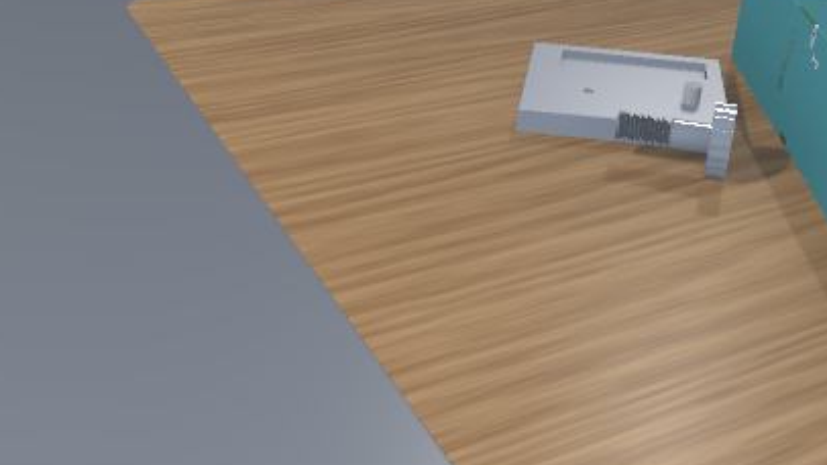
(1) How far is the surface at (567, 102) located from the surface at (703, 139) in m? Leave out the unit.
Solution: 0.07
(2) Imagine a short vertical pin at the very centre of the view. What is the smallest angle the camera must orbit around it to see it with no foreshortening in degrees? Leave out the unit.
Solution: 32
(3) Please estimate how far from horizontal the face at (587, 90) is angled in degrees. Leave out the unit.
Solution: 0
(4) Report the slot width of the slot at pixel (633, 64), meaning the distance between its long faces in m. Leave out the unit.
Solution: 0.02
